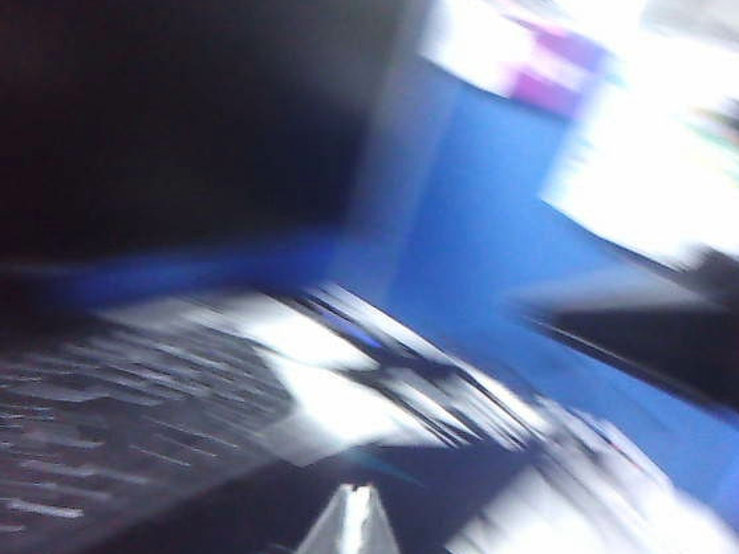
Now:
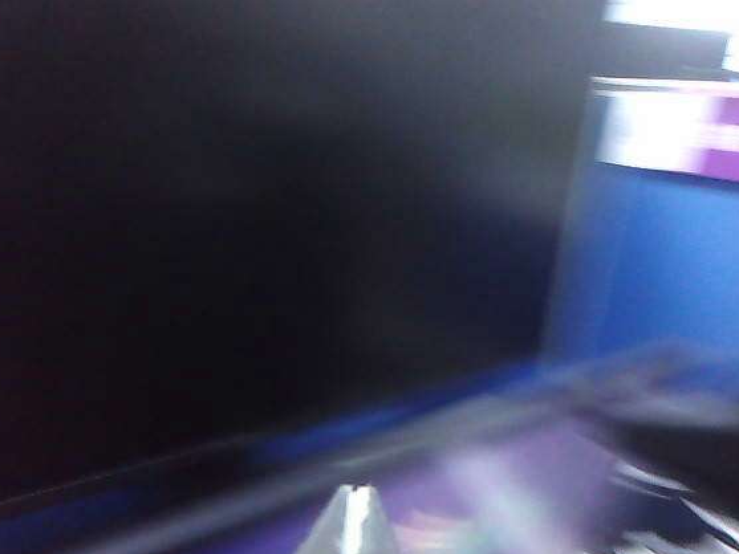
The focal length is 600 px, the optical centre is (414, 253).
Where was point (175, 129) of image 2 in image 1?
out of view
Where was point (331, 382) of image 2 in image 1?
[122, 217]
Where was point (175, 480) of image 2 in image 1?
out of view
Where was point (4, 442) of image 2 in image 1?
out of view
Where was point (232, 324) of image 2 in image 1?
[12, 138]
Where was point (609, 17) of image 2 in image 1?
out of view
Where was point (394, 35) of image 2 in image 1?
out of view
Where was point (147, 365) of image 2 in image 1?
out of view
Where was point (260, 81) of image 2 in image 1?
out of view
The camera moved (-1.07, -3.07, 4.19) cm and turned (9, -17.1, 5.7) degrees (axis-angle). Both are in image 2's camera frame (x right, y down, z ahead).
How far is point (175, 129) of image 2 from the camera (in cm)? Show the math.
Match in image 1: out of view, so can't triangulate
Estimated depth: about 30.2 cm
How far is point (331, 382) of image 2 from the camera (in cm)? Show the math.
Match in image 1: (122, 217)
Lens distortion: small
Corrected for the turn = (122, 217) rotated by (-9, 17.1, -5.7) degrees = (322, 329)
Disparity in y = 329 - 382 = -53 px
Pixels from centre = 329 - 253 = 76 px
Depth = (focal length * move down - pixels from centre * move ahead) / disparity = (600 * (-3.07) - 76 * 4.19) / (-53) = (-1842 - 318.44) / (-53) = -2160.44 / (-53) = 40.8 cm
